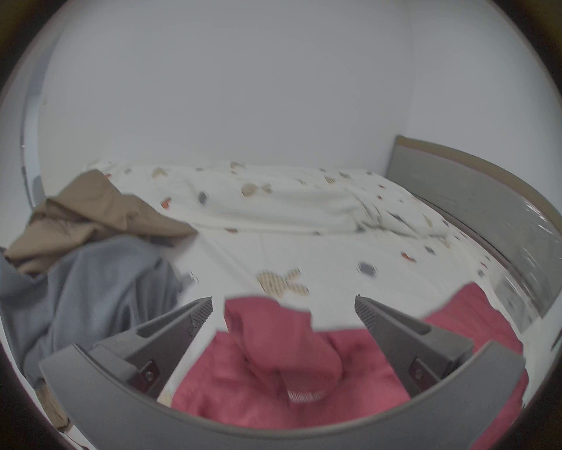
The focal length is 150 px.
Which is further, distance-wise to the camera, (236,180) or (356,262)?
(236,180)

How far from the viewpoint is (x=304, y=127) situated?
28.62 inches

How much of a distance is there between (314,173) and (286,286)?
573 millimetres

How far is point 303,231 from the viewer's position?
370 millimetres

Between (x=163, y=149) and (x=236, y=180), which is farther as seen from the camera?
(x=163, y=149)

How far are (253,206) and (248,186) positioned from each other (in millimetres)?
71

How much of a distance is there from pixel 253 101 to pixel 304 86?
289mm

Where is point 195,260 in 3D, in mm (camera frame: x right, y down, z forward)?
(-156, 65, 252)

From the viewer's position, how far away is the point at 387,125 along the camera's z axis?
32.90 inches

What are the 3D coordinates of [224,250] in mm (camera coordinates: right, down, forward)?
(-112, 50, 288)

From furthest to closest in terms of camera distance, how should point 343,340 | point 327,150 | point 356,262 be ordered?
point 327,150, point 356,262, point 343,340

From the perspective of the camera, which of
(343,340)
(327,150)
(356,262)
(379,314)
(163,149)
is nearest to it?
(379,314)

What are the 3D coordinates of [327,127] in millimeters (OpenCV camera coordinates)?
(268, -560, 755)

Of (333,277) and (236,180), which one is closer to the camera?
(333,277)

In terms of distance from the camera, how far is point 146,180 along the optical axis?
17.25 inches

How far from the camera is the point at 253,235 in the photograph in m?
0.346

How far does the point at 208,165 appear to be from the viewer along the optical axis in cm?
66.9

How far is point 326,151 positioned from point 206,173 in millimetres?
683

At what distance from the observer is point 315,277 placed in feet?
0.827

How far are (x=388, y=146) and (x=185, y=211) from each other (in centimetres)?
135.0

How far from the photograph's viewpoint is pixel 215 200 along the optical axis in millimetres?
395

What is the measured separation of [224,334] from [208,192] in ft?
1.218

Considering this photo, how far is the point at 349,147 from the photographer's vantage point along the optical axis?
854 mm
